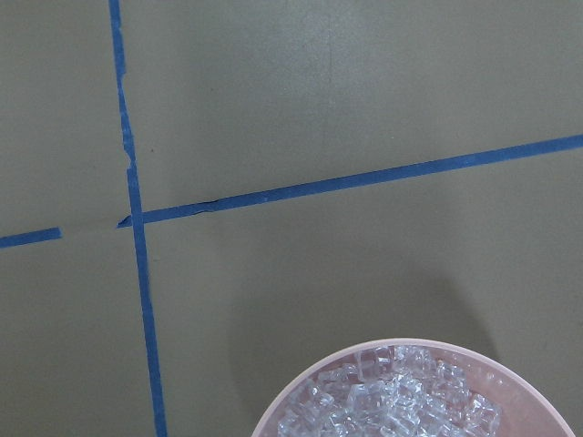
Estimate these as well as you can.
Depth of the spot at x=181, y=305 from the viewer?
36 cm.
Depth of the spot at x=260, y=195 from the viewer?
36 cm.
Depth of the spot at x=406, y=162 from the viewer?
35 cm.
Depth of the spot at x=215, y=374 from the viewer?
35 cm.
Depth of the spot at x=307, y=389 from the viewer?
28 cm.
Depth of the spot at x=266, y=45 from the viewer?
37 cm.
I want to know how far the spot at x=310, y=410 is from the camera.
28 cm.
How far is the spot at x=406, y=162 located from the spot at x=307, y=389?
19 cm.
